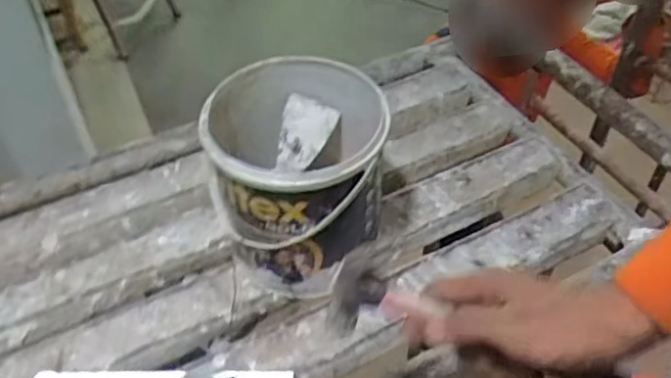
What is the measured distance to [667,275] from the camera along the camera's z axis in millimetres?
387

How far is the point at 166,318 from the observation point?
66.9cm

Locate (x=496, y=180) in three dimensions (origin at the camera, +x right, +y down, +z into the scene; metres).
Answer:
(0.209, -0.011, 0.802)

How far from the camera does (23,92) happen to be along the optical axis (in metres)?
1.670

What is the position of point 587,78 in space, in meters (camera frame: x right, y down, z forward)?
(0.381, -0.167, 0.932)

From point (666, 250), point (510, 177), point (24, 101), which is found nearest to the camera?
point (666, 250)

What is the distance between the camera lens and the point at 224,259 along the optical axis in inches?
28.79

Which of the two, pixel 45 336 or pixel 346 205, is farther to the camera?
pixel 45 336

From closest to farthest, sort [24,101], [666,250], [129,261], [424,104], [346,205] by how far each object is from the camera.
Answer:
[666,250] → [346,205] → [129,261] → [424,104] → [24,101]

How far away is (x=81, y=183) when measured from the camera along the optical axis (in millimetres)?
813

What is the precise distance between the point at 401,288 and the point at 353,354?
9.4cm

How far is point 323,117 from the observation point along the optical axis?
70.5 cm

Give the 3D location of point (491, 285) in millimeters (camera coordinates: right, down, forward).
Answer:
(105, 65, 415)

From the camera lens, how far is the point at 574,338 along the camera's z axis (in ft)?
1.241

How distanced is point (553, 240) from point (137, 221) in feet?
1.670

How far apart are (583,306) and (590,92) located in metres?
0.620

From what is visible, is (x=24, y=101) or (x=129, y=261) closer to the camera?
(x=129, y=261)

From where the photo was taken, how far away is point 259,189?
0.560 m

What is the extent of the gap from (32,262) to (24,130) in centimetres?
111.7

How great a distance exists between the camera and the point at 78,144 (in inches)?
73.16

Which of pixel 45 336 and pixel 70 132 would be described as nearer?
pixel 45 336

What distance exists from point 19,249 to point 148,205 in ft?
0.514

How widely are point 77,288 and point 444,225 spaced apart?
0.437 m
